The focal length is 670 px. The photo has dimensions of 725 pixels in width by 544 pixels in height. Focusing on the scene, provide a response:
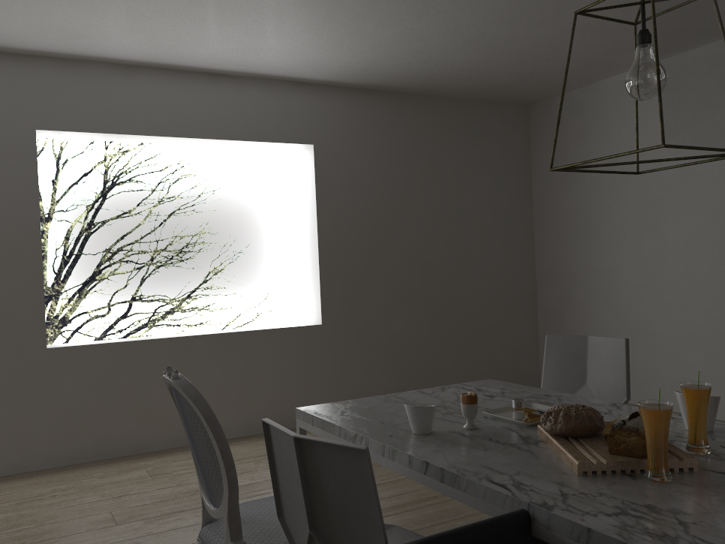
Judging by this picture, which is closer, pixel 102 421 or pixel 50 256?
pixel 102 421

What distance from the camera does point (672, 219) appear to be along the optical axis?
448cm

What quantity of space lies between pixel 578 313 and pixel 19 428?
13.0 feet

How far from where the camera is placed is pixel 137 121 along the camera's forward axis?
161 inches

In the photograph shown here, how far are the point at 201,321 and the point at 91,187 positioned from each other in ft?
3.78

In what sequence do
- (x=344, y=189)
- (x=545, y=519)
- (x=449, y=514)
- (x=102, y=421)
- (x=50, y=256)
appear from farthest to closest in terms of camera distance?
(x=344, y=189), (x=50, y=256), (x=102, y=421), (x=449, y=514), (x=545, y=519)

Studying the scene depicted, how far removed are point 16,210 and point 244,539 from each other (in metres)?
2.84

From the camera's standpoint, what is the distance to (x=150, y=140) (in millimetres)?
4257

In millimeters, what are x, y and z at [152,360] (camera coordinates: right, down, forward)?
(-1298, 548, 4097)

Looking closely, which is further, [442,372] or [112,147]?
[442,372]

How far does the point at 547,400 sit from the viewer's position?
227 centimetres

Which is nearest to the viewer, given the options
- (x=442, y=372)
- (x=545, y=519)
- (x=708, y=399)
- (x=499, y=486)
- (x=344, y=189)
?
(x=545, y=519)

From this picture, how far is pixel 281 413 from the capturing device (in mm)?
4500

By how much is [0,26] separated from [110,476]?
241 centimetres

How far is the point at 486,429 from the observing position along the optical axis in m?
1.91

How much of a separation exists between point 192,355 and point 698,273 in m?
3.30

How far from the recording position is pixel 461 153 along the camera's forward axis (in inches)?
208

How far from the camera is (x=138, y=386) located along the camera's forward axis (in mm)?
4050

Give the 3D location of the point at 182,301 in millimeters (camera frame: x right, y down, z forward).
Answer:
(-1247, 203, 4600)

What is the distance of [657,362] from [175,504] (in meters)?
3.33

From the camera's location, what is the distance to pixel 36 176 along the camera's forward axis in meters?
3.80

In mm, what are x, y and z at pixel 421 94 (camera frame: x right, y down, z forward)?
(450, -1353, 5102)
